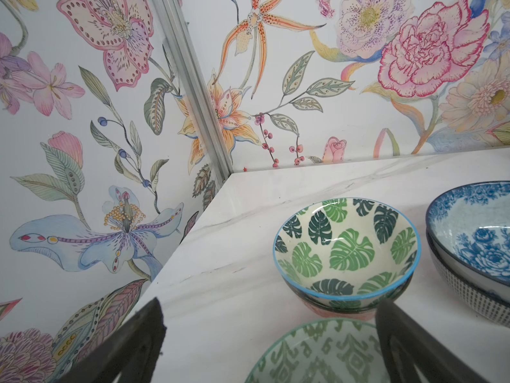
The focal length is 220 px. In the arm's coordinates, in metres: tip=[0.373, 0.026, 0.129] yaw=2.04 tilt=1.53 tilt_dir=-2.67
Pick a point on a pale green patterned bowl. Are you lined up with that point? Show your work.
Pale green patterned bowl: pixel (319, 356)
Where the gripper would land if lowered straight down: (288, 367)
Gap right in the image ~ 0.017 m
Gap up in the image ~ 0.006 m
Image right, in the arm's axes = (cos(yaw), sin(yaw)) = (cos(2.04), sin(2.04)) = (-0.452, 0.892)
Image up, in the arm's axes = (-sin(yaw), cos(yaw)) = (-0.892, -0.452)
Move = gap right * image right + gap up * image up = 0.017 * (-0.452, 0.892) + 0.006 * (-0.892, -0.452) = (-0.013, 0.012) m
New position = tip + move = (0.373, 0.026) + (-0.013, 0.012) = (0.360, 0.038) m
Length of the move = sqrt((-0.013)**2 + 0.012**2) = 0.018 m
Lined up (within 0.02 m)? 0.018 < 0.02, so yes
